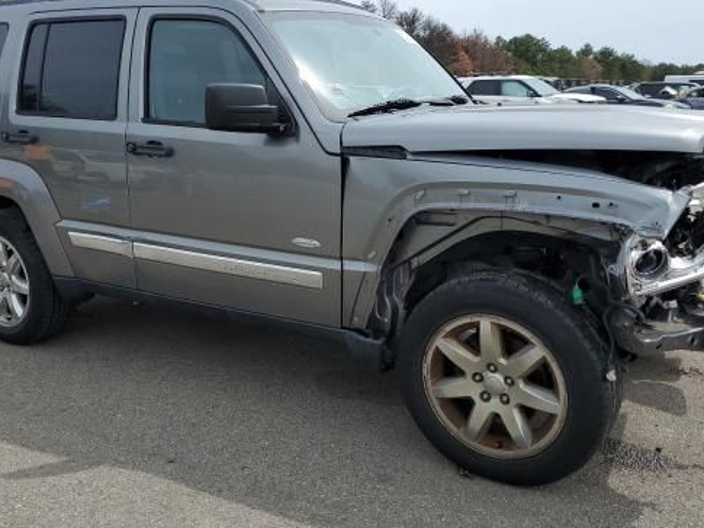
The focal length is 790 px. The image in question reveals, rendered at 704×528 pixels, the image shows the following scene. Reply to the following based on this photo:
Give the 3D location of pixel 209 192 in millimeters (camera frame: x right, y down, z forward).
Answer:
(-686, -346, 3768)

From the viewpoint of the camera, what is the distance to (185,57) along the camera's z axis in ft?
12.8

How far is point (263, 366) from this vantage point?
4.54m

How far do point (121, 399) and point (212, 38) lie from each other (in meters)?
1.91

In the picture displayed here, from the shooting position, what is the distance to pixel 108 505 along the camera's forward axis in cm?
307

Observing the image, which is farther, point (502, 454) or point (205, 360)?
point (205, 360)

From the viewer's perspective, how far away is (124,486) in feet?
10.5

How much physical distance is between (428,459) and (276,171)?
1441mm

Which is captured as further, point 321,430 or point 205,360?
point 205,360

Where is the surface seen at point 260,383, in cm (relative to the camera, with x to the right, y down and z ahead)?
(-50, 66, 429)

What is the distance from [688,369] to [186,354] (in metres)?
2.89

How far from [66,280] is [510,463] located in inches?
109

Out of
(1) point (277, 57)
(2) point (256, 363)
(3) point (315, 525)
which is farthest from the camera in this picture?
(2) point (256, 363)

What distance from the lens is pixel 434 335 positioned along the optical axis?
10.6 feet

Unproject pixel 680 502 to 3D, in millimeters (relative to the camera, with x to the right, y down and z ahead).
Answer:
(1276, 930, 3101)

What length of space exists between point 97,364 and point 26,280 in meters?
0.70

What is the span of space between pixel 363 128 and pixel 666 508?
1931 millimetres

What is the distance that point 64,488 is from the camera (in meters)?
3.19

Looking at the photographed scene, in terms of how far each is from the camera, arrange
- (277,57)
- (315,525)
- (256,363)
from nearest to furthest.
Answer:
(315,525) → (277,57) → (256,363)

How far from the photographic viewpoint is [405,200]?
128 inches

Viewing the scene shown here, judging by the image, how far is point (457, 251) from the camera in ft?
11.1

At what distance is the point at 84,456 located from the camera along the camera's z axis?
11.4 feet

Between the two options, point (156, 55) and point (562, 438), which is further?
point (156, 55)
